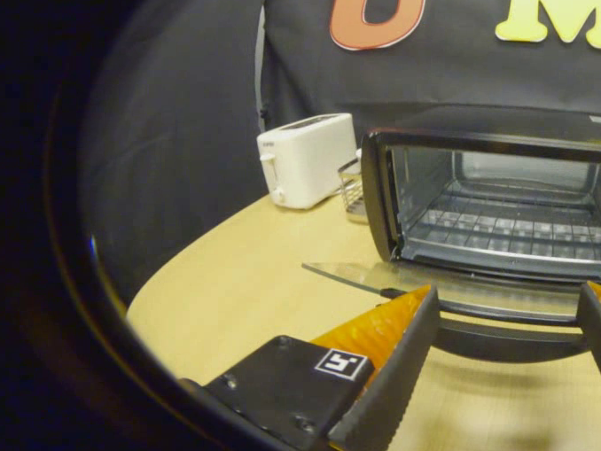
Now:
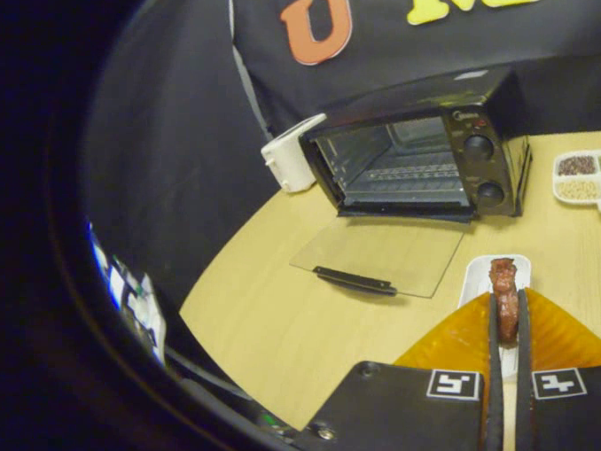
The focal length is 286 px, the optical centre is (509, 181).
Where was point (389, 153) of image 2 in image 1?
[446, 190]
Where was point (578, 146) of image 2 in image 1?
out of view
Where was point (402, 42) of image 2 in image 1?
[476, 55]
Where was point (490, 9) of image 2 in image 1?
[590, 48]
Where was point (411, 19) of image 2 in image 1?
[500, 31]
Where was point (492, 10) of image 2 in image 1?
[591, 50]
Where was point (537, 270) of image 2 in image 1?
out of view
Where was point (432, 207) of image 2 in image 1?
[556, 281]
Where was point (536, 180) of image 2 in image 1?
out of view
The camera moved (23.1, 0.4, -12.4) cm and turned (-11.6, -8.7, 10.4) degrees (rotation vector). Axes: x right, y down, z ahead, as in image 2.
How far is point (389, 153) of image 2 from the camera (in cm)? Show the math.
In image 1: (446, 190)
Lens distortion: too large to triangulate
Estimated depth ≈ 56.5 cm
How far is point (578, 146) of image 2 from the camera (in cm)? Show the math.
In image 1: out of view, so can't triangulate
Estimated depth ≈ 57.1 cm
